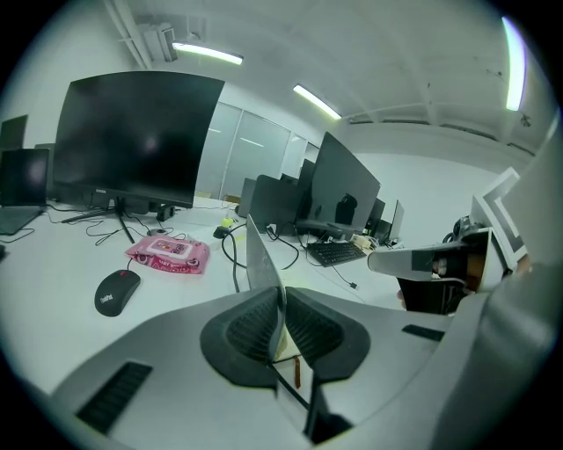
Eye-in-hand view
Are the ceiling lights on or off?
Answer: The ceiling lights are on.
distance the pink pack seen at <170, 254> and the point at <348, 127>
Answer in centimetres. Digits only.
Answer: 540.1
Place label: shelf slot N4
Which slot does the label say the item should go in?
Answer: Shelf slot N4
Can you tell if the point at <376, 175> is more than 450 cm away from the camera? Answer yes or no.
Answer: no
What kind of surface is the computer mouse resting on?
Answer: It is resting on a white desk.
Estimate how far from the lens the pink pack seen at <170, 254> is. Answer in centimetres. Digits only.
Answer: 23.6
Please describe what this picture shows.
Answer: A fisheye view from a gripper shows an office with white desks holding black monitors, a black mouse, a keyboard, cables and a pink soft pack.
